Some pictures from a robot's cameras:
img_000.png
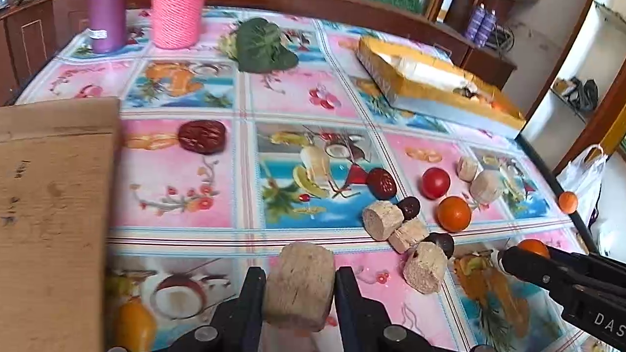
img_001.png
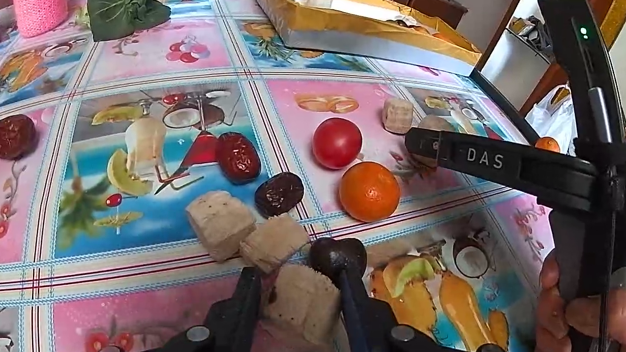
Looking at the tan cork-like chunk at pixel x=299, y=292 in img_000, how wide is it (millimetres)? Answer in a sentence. The real-world width of the tan cork-like chunk at pixel x=299, y=292 in img_000 is close to 26 millimeters.
